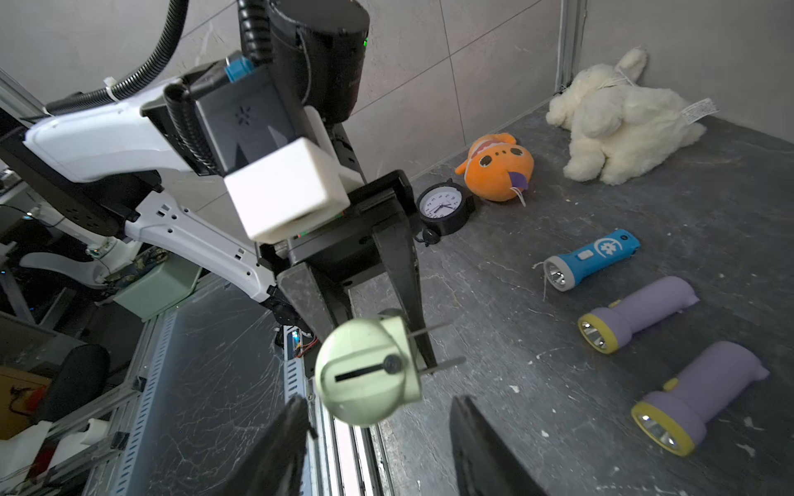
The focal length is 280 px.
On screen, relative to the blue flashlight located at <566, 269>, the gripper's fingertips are lower.
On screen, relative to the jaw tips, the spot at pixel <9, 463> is lower.
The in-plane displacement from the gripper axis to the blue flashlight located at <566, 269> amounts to 249 mm to the right and 105 mm down.
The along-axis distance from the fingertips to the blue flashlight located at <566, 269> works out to 267 mm.
